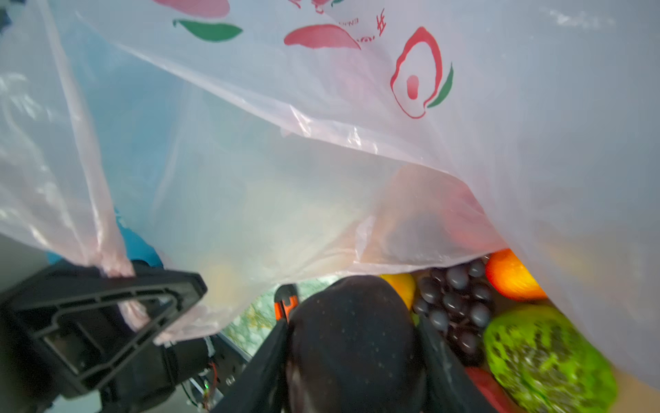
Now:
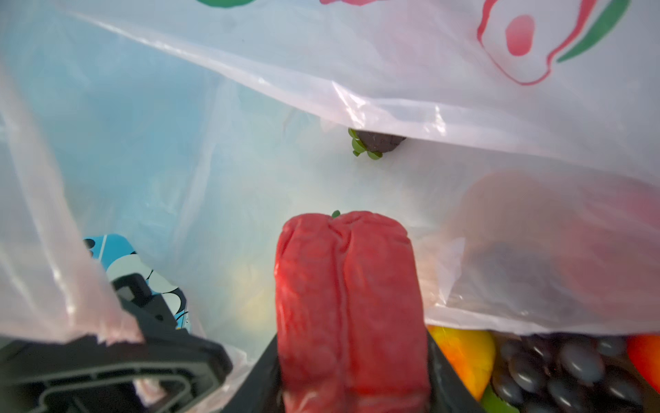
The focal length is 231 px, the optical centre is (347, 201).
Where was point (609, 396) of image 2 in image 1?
[475, 298]
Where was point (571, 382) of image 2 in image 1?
[454, 294]
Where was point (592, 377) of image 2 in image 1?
[462, 285]
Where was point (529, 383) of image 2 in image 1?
[431, 298]
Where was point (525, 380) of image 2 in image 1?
[429, 296]
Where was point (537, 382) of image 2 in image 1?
[435, 296]
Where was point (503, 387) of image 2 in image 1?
[418, 306]
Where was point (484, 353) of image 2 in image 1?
[407, 287]
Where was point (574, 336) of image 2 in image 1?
[455, 264]
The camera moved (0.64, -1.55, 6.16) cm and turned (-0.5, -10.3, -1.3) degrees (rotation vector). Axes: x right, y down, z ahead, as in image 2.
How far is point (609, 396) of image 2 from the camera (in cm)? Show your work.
Same point in image 1: (475, 298)
Lens distortion: small, but non-square pixels can throw off triangulation
Depth by eye ≈ 12.6 cm
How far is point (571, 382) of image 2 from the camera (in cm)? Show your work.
Same point in image 1: (454, 294)
Lens distortion: small, but non-square pixels can throw off triangulation
Depth by eye ≈ 12.9 cm
